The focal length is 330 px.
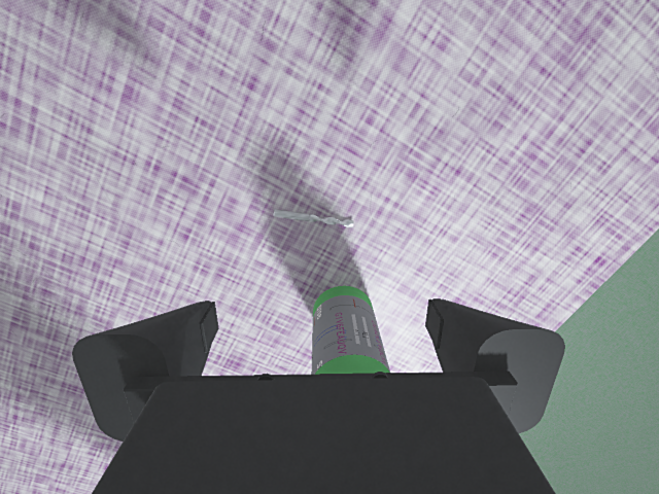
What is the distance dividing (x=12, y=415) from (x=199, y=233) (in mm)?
279

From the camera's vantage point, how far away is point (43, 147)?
21.9 cm

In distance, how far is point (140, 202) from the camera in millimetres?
236

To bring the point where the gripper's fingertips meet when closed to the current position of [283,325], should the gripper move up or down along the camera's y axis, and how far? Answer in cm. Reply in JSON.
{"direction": "down", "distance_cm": 3.9}

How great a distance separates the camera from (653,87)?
0.217 meters

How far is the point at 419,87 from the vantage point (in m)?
0.212

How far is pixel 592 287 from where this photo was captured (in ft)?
0.911

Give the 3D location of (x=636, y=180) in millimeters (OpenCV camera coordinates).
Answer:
(228, -49, 242)

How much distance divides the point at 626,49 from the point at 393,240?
7.47 inches

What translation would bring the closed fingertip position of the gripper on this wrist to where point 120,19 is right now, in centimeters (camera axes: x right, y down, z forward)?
(-12.0, -16.5, 4.7)

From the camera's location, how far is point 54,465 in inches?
13.59

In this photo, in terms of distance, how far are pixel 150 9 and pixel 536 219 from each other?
29.7 cm

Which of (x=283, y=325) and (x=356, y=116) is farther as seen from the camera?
(x=283, y=325)

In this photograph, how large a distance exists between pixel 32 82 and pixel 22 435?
34.0 cm

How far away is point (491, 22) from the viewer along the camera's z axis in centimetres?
19.9

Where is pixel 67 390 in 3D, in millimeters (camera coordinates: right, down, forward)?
(-245, 135, 305)

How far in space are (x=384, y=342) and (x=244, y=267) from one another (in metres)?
0.141

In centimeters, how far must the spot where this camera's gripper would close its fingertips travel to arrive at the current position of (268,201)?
12.0

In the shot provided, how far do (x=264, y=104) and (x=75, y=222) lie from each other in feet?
0.544

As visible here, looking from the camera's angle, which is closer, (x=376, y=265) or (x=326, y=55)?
(x=326, y=55)

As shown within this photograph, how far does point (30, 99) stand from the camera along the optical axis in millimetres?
208

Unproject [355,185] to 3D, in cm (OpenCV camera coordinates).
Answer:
(1.9, -4.5, 23.6)

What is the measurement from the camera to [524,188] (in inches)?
9.50

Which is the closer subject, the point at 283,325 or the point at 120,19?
the point at 120,19

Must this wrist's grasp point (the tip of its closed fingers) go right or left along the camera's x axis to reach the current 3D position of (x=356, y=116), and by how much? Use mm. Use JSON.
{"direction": "right", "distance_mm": 21}
